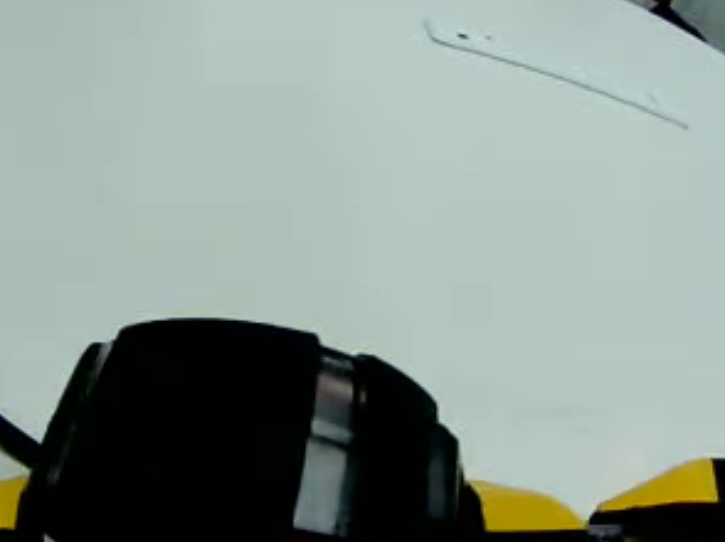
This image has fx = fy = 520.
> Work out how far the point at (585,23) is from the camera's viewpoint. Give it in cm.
60.4 cm
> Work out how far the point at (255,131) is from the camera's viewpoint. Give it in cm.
25.4 cm
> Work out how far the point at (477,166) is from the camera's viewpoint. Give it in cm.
28.4 cm
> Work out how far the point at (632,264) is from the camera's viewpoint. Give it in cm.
26.5 cm
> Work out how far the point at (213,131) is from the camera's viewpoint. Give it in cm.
24.7 cm
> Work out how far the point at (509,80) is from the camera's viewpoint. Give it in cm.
38.3 cm
